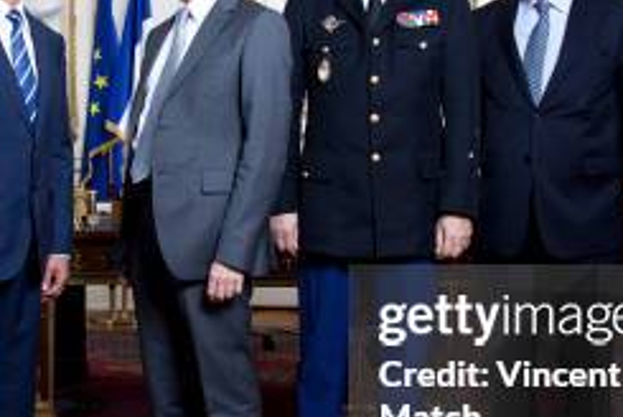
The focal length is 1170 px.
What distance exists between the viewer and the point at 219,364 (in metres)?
2.37

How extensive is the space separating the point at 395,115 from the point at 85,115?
342 centimetres

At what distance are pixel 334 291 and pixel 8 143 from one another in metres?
0.81

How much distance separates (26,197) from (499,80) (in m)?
1.12

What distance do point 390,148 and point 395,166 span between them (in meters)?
0.04

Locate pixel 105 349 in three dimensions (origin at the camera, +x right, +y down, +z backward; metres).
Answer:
(-0.91, 0.62, -5.08)

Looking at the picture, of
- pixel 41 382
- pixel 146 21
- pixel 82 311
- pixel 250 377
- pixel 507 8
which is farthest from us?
pixel 146 21

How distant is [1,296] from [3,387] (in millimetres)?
277

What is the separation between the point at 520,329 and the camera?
3.26 meters

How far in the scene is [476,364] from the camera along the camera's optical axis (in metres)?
4.08

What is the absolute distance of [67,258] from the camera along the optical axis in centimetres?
264

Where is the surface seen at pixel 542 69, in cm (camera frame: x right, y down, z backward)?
(53, -32, -273)

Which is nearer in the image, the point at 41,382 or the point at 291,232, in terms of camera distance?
the point at 291,232

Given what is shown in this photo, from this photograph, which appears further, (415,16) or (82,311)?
(82,311)

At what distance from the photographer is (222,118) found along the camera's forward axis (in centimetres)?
234

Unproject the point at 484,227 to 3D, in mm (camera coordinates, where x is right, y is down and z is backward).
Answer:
(402, 44, -2786)

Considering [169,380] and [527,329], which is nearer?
[169,380]

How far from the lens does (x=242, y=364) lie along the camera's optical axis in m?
2.39

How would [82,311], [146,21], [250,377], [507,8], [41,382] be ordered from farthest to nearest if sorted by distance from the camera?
1. [146,21]
2. [82,311]
3. [41,382]
4. [507,8]
5. [250,377]

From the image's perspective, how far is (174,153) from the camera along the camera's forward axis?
7.67 feet

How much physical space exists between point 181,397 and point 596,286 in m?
1.00

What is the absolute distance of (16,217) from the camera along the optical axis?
2.44m

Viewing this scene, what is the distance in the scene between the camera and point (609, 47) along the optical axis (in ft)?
8.85
